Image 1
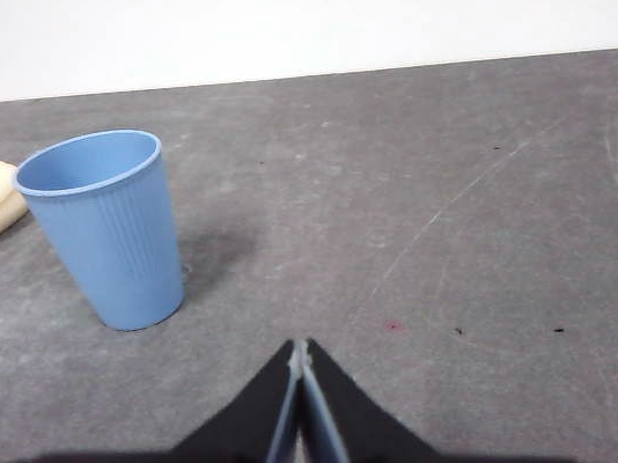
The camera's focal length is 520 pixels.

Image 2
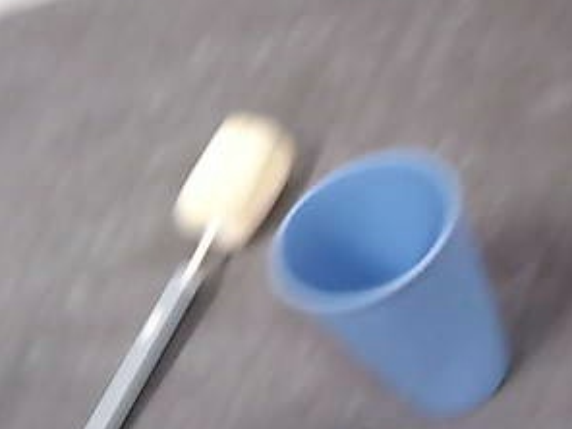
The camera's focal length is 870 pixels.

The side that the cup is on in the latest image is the right.
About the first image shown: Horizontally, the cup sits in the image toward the left.
